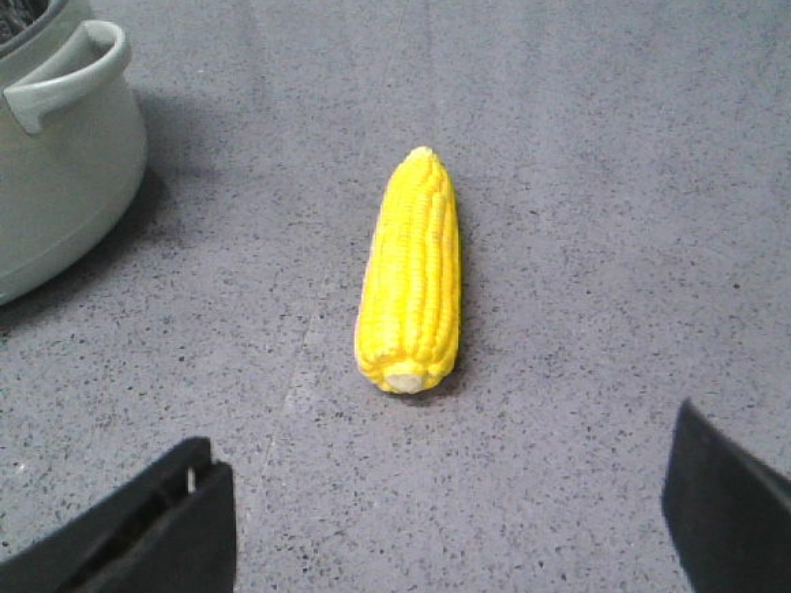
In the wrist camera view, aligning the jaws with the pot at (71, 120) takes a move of 19 centimeters left and 3 centimeters up.
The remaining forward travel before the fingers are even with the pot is 26 centimeters.
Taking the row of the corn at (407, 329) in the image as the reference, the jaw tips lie below it.
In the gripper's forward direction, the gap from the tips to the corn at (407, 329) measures 19 centimeters.
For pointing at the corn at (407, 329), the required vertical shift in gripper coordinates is down.
